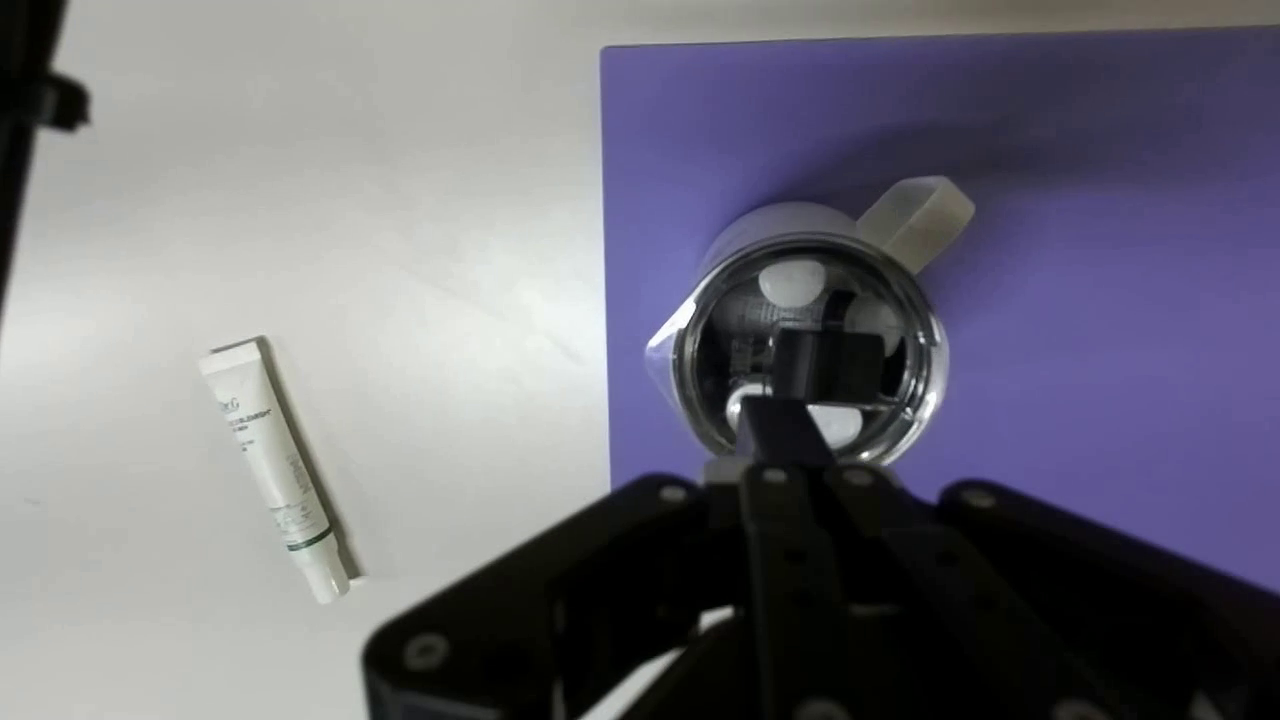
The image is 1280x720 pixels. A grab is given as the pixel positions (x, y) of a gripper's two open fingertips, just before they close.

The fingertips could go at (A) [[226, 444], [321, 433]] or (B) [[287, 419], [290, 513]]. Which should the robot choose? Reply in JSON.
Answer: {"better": "A", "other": "too_narrow"}

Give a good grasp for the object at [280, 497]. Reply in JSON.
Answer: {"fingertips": [[249, 492], [338, 461]]}

